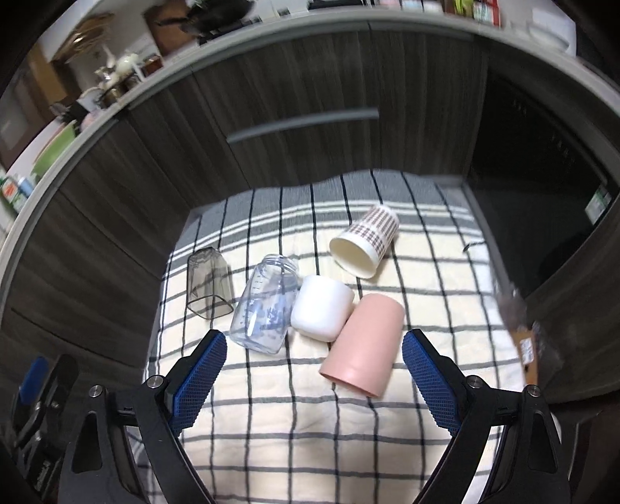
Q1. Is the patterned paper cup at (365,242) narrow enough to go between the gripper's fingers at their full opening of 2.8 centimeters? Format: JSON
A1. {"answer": false}

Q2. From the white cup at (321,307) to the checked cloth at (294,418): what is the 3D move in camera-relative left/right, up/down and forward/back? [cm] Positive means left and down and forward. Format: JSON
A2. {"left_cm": 3.2, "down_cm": 14.6, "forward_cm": -0.9}

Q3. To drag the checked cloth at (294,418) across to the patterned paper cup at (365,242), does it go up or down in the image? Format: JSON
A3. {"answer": "up"}

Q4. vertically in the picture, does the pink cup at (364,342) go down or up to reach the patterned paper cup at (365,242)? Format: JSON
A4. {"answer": "up"}

